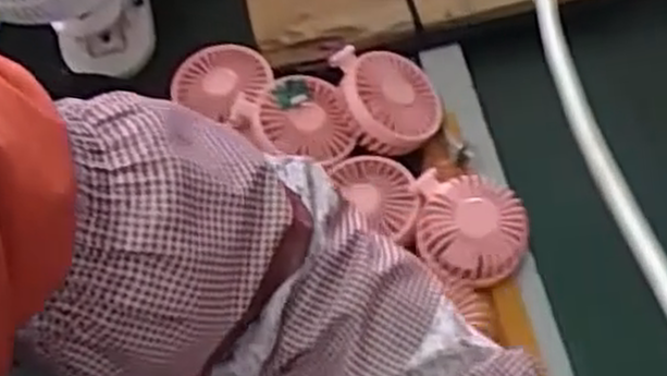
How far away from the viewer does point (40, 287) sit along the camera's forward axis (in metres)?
0.288

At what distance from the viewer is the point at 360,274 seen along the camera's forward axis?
41.4 centimetres

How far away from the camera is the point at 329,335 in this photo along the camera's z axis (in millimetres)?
404

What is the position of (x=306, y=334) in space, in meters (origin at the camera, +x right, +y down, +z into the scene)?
(-0.012, 0.067, 0.407)

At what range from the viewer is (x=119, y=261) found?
13.14 inches

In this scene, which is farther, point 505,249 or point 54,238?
point 505,249

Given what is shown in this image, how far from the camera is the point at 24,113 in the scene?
0.307 m

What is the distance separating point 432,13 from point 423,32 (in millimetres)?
20

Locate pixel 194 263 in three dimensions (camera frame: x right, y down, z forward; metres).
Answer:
(-0.052, 0.029, 0.349)

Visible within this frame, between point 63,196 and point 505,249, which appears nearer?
point 63,196

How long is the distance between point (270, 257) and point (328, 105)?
396 mm

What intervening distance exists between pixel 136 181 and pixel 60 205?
4.1 cm

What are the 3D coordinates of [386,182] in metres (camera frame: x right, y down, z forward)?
(0.047, -0.004, 0.749)

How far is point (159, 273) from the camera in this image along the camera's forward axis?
0.342m

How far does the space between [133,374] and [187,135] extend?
0.325 feet

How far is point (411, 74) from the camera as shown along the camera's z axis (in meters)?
0.787

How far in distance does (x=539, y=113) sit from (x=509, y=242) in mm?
236

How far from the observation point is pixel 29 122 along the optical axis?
306 millimetres

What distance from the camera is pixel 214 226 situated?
0.357m

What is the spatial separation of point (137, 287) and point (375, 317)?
0.383 ft
